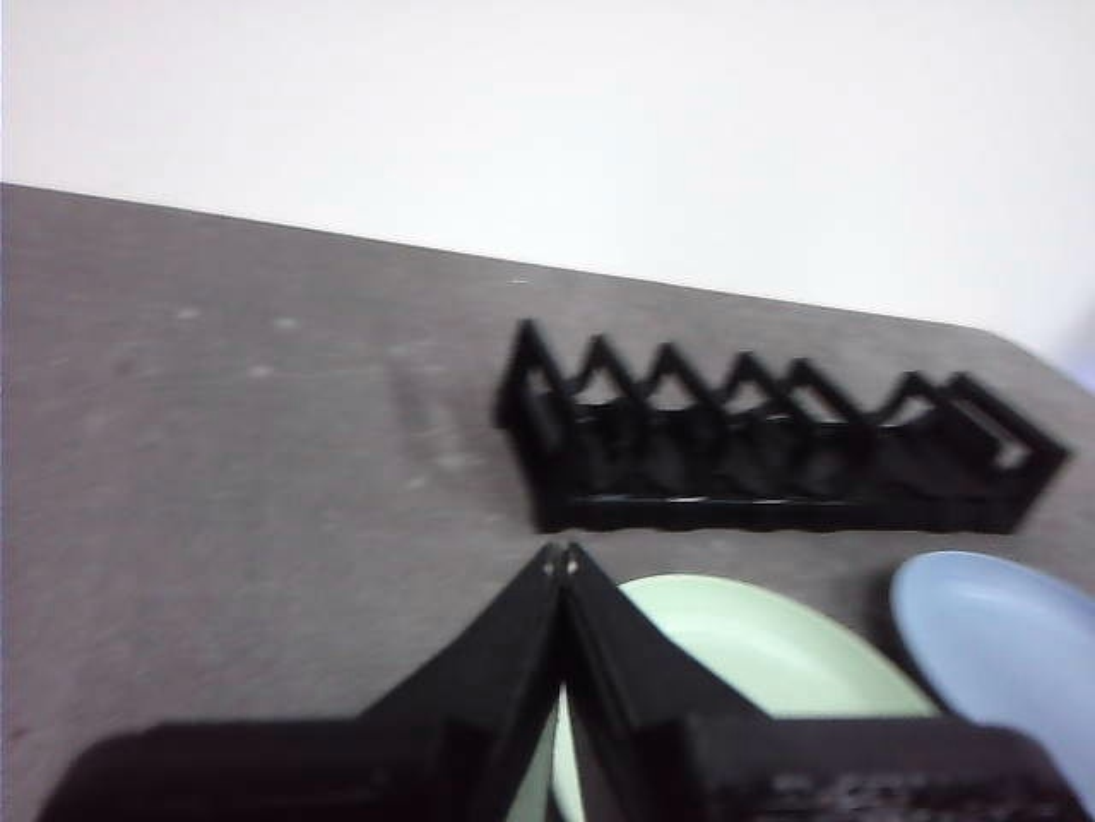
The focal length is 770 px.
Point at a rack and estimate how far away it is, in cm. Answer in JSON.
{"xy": [769, 446], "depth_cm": 54.8}
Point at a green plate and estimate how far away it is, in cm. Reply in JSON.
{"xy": [755, 661], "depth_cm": 38.7}
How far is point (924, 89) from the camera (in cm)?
81.7
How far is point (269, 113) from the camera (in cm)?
65.6
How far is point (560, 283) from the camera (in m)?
0.778
